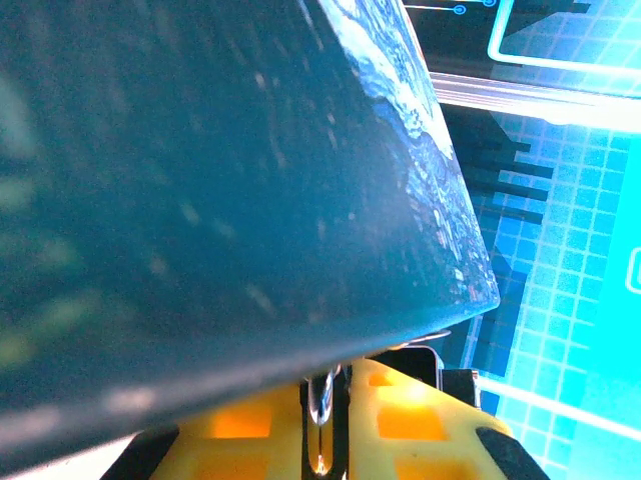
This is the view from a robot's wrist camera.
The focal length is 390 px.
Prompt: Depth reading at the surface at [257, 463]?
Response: approximately 2.2 inches

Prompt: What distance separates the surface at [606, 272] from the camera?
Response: approximately 24.5 inches

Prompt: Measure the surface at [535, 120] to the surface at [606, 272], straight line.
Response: approximately 11.4 inches

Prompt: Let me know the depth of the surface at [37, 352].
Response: approximately 1.2 inches

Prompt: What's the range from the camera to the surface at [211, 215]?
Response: approximately 1.8 inches

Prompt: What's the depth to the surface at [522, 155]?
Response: approximately 27.3 inches

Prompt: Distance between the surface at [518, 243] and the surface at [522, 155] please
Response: approximately 6.4 inches

